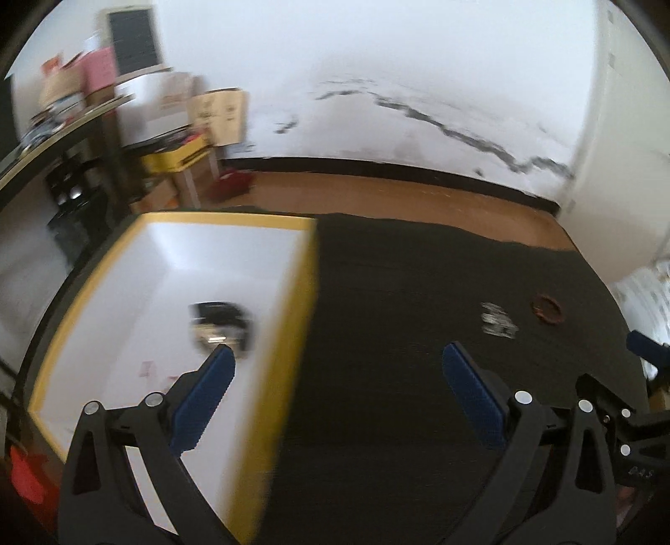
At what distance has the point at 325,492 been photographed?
0.170 m

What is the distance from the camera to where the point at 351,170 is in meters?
1.525

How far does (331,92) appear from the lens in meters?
1.189

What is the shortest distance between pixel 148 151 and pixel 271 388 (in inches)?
48.95

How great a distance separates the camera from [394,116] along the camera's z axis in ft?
4.100

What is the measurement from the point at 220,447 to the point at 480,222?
4.895 ft

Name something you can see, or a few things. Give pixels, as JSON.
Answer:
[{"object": "yellow box", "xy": [289, 336]}]

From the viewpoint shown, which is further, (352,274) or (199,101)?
(199,101)

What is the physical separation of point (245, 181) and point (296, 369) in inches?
53.43

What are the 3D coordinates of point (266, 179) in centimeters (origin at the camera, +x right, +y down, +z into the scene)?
(-43.7, -58.6, 151.5)

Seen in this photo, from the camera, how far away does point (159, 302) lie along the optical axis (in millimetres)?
305

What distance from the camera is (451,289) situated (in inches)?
13.40

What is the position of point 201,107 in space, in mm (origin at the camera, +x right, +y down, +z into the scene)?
(-789, -969, 1132)

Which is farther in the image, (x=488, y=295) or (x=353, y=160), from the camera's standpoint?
(x=353, y=160)

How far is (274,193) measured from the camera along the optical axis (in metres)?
1.386

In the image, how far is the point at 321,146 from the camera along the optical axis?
1.440 m

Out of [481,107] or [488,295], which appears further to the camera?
[481,107]

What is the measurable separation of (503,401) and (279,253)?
269mm
